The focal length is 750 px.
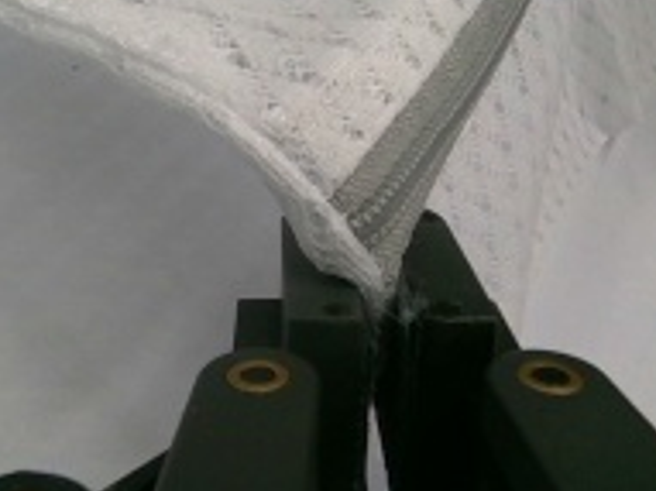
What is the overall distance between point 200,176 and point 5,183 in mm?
35

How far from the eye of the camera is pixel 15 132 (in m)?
0.124

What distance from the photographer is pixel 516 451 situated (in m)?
0.064

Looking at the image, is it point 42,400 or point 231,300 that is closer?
point 42,400

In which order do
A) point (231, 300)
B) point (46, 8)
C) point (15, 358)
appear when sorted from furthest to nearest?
point (231, 300)
point (15, 358)
point (46, 8)

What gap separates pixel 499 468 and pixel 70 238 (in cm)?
8.3

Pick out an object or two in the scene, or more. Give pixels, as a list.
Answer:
- grey zipper (448, 111)

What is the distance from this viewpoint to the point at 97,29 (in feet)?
0.295

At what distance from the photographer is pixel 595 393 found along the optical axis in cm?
7.0

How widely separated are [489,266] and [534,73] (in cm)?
5.4

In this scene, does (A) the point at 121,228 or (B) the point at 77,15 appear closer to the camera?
(B) the point at 77,15

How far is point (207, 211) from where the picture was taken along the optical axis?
0.451ft

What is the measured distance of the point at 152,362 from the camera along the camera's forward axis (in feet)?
0.410

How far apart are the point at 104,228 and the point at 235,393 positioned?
6.7cm

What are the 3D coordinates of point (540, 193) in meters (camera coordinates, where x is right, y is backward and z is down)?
(0.050, -0.180, -0.012)

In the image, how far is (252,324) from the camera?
9.2 centimetres

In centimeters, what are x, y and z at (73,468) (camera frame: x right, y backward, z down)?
(-4.0, -11.4, 3.5)

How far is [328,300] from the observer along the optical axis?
0.083 m
